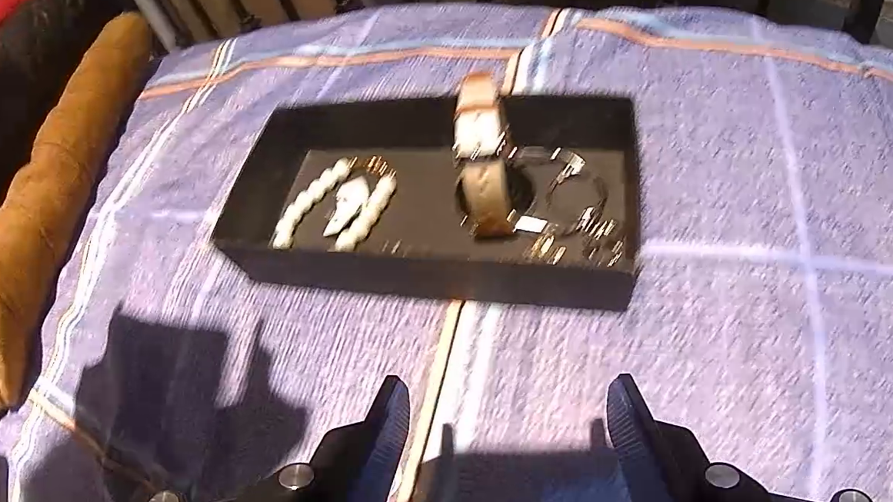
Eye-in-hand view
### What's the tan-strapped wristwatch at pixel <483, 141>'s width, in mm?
22 mm

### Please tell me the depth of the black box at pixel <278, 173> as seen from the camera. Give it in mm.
251 mm

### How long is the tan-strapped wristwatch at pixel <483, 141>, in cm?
7.8 cm

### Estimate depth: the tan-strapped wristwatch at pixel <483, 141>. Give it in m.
0.188 m

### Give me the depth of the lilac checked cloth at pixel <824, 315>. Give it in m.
0.178 m

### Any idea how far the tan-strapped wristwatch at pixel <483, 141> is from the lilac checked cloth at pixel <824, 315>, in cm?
17.0 cm

